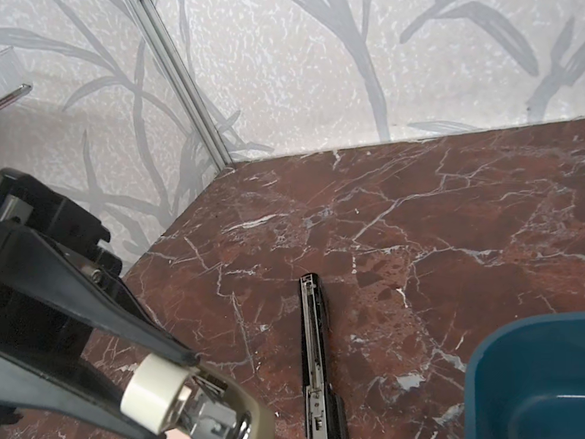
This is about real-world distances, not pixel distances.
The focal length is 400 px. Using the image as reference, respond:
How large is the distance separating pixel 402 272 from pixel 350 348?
10.3 cm

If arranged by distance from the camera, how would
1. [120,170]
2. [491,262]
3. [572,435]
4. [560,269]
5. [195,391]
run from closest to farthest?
[195,391], [572,435], [560,269], [491,262], [120,170]

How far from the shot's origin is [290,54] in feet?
2.342

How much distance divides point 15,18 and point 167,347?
0.730m

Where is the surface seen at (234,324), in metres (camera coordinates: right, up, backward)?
(-0.074, -0.123, -0.484)

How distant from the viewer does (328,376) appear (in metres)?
0.350

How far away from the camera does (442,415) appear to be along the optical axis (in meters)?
0.316

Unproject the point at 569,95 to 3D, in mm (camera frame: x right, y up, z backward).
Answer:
(329, 136, -558)

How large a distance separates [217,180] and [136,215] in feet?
0.609

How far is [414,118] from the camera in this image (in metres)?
0.676

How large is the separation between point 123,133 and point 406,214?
0.560 meters

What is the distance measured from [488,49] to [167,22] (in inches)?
22.35

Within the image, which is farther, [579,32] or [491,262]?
[579,32]

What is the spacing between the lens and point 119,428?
0.124 meters

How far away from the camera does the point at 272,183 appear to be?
736 millimetres

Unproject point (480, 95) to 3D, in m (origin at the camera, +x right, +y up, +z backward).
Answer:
(0.250, 0.155, -0.611)

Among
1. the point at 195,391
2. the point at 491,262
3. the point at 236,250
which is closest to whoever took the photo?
the point at 195,391

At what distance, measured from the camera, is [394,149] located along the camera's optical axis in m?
0.650

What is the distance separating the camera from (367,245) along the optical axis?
50.5cm

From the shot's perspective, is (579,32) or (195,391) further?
(579,32)

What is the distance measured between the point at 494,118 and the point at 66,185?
69.2 cm

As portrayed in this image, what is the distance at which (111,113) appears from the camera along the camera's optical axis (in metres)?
0.754
